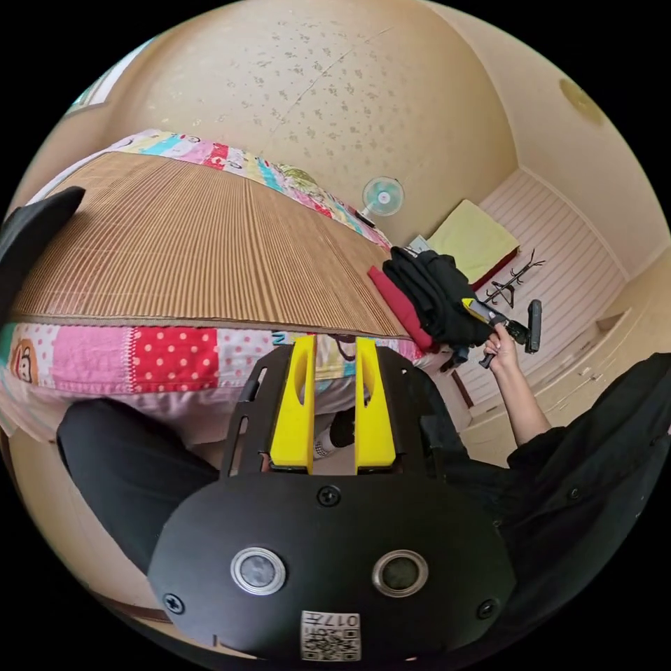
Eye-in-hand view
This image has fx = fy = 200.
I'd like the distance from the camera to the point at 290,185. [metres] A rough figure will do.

The depth is 1.23 metres.

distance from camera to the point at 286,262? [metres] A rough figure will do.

Its depth is about 0.53 metres.

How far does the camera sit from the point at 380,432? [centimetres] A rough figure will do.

About 7 centimetres.

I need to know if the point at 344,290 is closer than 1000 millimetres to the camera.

yes

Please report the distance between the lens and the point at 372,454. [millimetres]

62 millimetres.

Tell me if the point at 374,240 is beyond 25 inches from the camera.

yes

